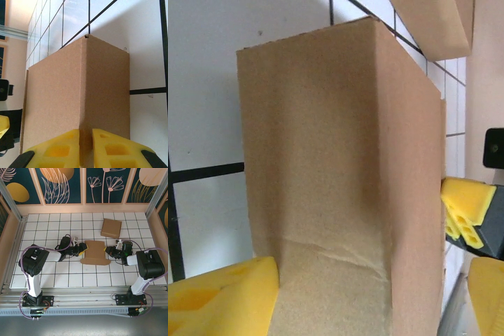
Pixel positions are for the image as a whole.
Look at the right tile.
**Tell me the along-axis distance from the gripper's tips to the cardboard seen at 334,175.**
0.5 cm

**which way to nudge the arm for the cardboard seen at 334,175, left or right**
left

